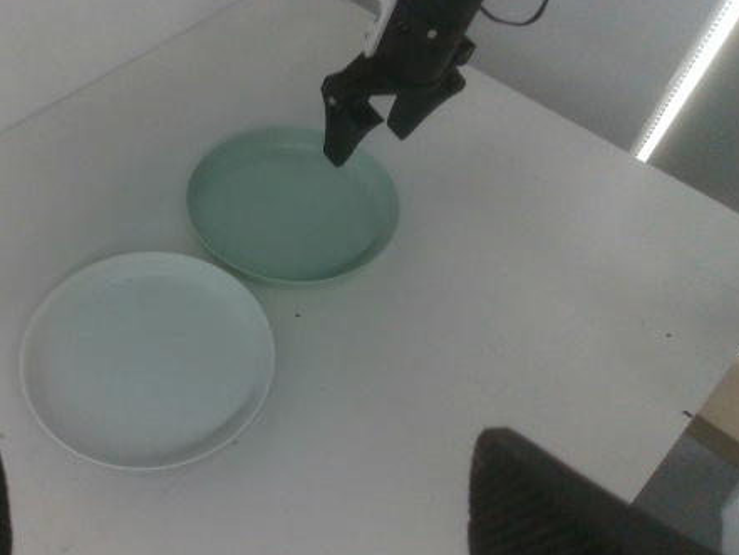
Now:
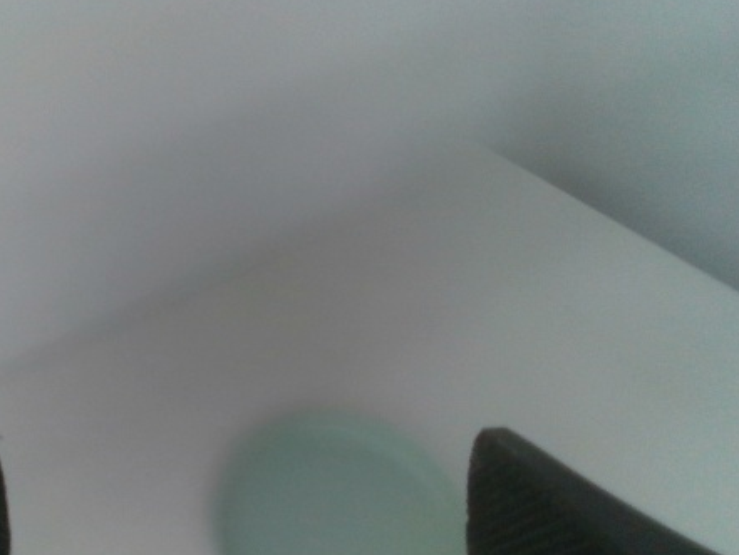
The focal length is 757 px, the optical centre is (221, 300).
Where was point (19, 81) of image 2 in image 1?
out of view
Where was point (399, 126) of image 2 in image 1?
out of view
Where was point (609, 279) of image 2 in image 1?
hidden
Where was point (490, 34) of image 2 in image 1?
out of view
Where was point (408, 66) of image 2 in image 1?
out of view
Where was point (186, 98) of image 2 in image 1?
out of view
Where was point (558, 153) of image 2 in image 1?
out of view
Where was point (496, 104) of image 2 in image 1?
out of view
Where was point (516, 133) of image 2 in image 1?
out of view
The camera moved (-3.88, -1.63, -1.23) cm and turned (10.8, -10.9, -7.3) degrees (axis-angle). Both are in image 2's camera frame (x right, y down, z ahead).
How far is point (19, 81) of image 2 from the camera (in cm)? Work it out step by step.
In image 1: out of view, so can't triangulate
Depth: about 56.6 cm
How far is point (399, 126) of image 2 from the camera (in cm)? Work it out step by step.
In image 1: out of view, so can't triangulate
Depth: about 81.3 cm
